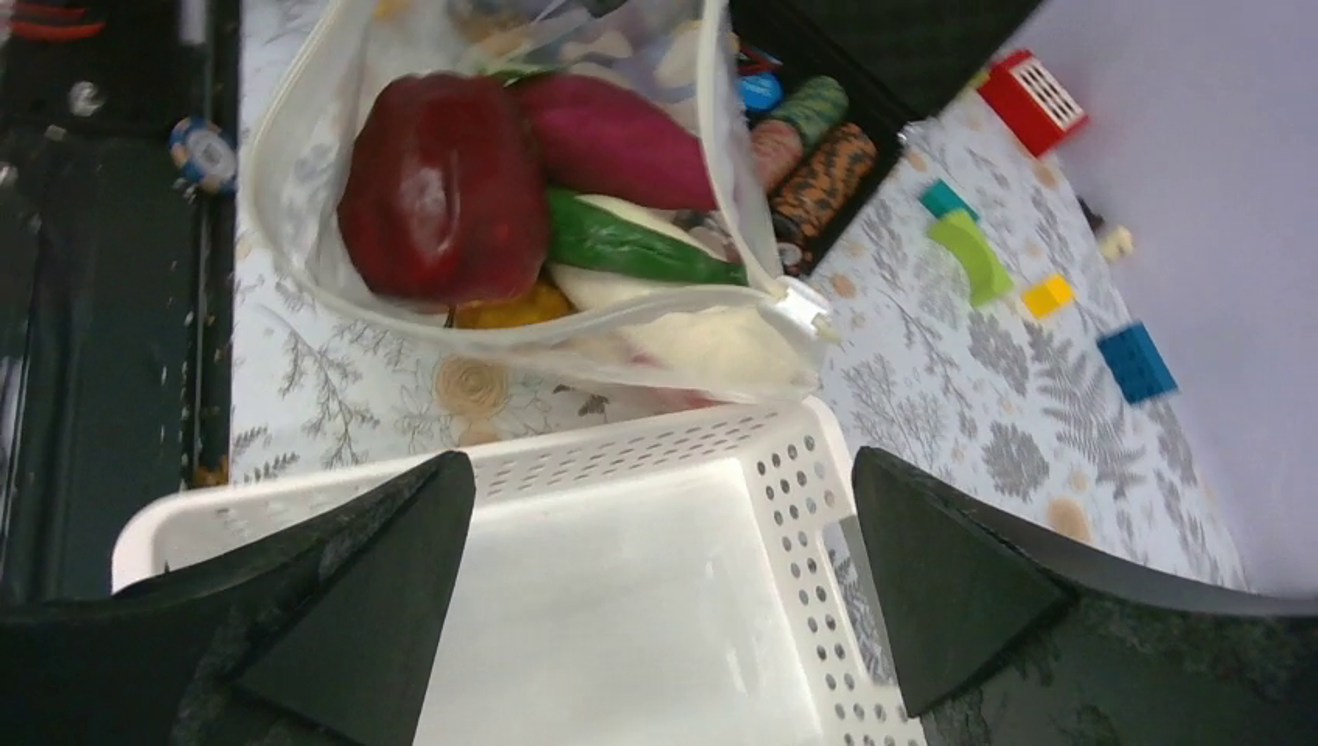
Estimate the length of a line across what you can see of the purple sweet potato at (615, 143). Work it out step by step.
Physical size ≈ 4.0 cm
Opposite edges: (605, 192), (627, 89)
Size in pixels = √((627 − 605)² + (192 − 89)²) = 105 px
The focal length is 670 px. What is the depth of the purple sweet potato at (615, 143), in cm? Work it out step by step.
Depth = focal length × physical size / size in pixels = 670 × 4.0 / 105 = 25.5 cm
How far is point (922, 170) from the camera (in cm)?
58.1
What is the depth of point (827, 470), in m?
0.337
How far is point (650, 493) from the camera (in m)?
0.380
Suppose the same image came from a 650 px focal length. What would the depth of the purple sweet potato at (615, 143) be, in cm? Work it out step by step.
Depth = focal length × physical size / size in pixels = 650 × 4.0 / 105 = 24.8 cm
